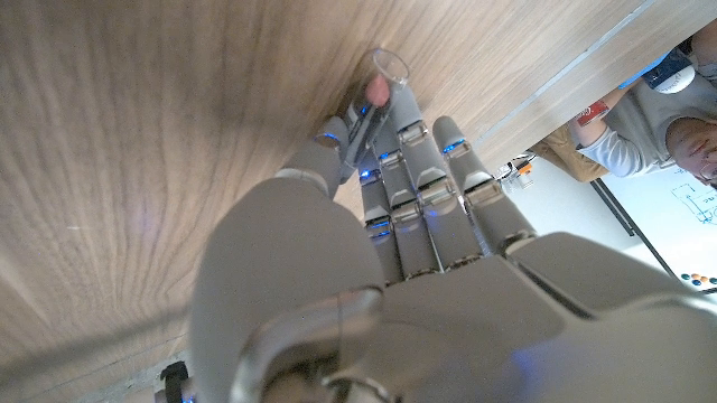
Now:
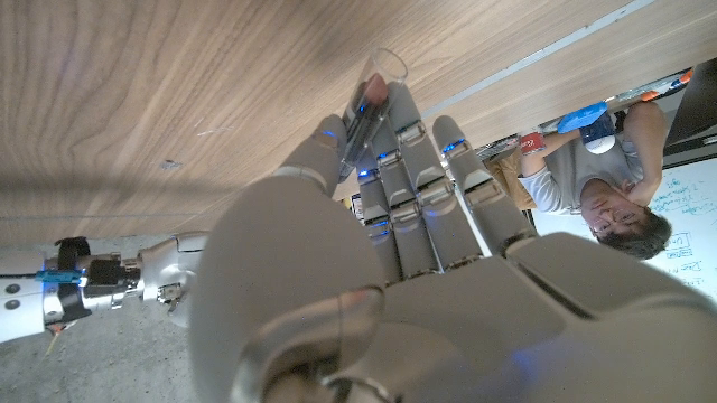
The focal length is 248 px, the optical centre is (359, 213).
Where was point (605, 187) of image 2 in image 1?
[698, 124]
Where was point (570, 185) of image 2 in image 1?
[647, 136]
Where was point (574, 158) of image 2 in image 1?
[639, 106]
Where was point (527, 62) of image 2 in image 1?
[611, 34]
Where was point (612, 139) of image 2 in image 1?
[690, 70]
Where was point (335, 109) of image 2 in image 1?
hidden
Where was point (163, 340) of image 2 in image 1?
out of view
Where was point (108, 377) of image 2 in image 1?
out of view
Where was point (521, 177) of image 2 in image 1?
[581, 148]
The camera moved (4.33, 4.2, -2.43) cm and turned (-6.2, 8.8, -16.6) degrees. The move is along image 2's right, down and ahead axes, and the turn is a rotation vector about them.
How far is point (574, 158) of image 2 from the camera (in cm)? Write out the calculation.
Same point in image 1: (639, 106)
Lens distortion: small, but non-square pixels can throw off triangulation
Depth by eye ~ 108.5 cm
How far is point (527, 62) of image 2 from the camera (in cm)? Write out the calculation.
Same point in image 1: (611, 34)
Lens distortion: small, but non-square pixels can throw off triangulation
Depth by eye ~ 25.7 cm
